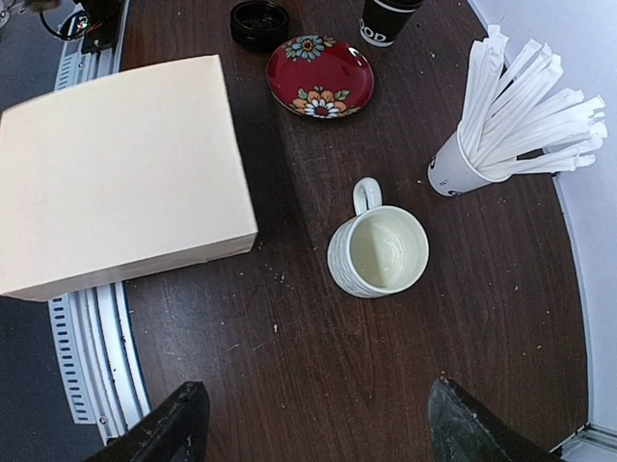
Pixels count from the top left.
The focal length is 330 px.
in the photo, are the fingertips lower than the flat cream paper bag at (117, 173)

Yes.

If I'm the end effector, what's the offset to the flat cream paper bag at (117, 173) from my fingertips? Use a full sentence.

Relative to the jaws and in their own frame, the flat cream paper bag is 18.0 centimeters left, 2.9 centimeters up and 19.3 centimeters forward.

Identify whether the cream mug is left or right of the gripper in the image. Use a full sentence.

To line up with the cream mug, the gripper must shift right.

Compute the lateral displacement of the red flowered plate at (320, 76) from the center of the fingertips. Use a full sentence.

Relative to the jaws, the side-to-side position of the red flowered plate is 0.7 centimeters right.

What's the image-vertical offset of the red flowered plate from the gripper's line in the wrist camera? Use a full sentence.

Looking through the wrist camera, the vertical separation between the gripper's forward line and the red flowered plate is 11.3 centimeters up.

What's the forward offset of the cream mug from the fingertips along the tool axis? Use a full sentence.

The approach depth from the fingertips to the cream mug is about 29.7 centimeters.

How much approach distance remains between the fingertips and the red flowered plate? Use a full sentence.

For the fingertips to be even with the red flowered plate, the arm must advance 43.4 centimeters.

